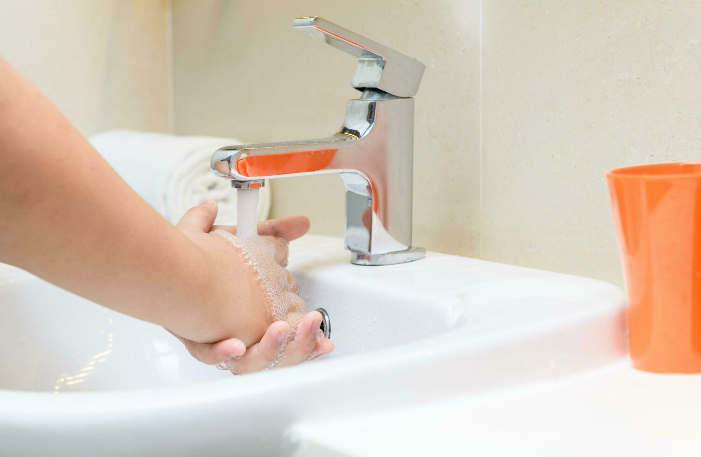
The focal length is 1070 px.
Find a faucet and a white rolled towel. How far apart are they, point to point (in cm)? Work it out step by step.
Faucet: at (354, 150), depth ~ 67.6 cm
White rolled towel: at (174, 172), depth ~ 83.8 cm
Offset in the image plane ~ 14.1 cm
Depth offset = 83.8 - 67.6 = 16.2 cm
Straight-line distance = sqrt(offset in the image plane**2 + depth offset**2) = sqrt(14.1**2 + 16.2**2) = 21.5 cm
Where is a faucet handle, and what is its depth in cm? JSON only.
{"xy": [368, 58], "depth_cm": 67.5}
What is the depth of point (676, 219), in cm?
51.5
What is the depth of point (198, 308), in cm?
55.1
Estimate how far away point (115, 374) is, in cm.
70.8
